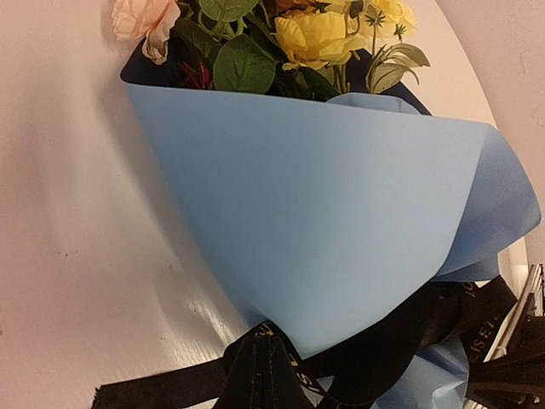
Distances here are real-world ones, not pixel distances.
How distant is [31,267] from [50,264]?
1.2cm

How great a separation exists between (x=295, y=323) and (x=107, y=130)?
141 millimetres

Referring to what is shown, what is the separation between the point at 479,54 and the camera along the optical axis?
457 mm

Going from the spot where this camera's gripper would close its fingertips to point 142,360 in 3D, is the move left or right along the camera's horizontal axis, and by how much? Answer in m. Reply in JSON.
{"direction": "left", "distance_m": 0.068}

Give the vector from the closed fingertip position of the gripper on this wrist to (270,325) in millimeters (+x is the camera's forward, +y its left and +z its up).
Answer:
(6, -2, 6)

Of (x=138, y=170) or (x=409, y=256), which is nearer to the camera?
(x=409, y=256)

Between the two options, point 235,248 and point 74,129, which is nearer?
point 235,248

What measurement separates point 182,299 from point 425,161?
0.449ft

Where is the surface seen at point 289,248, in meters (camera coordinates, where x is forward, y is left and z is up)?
(0.095, -0.008, -0.016)

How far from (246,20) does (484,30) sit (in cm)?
61.8

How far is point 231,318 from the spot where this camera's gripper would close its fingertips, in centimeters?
7.2

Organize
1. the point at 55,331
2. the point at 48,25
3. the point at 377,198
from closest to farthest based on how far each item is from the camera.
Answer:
the point at 377,198 < the point at 55,331 < the point at 48,25

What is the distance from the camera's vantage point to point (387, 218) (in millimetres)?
91

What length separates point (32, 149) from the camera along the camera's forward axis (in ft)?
0.41

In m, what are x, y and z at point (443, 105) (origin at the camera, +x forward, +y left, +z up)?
(0.337, -0.248, 0.131)

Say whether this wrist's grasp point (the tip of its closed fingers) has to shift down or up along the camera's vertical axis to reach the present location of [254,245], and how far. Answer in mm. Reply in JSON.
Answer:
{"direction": "up", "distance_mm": 36}

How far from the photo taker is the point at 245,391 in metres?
0.06

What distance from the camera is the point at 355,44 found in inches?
6.75

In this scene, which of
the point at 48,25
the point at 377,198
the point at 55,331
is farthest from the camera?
the point at 48,25

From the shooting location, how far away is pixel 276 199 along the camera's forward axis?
3.58 inches

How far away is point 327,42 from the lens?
15.9cm

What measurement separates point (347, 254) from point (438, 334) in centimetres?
10.1

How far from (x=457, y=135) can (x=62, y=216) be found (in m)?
0.19

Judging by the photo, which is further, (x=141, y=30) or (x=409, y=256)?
(x=141, y=30)

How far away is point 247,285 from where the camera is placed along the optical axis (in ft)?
0.34

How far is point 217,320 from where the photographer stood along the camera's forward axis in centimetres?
15.7

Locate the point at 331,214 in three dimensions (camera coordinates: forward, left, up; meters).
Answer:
(0.090, -0.021, -0.005)
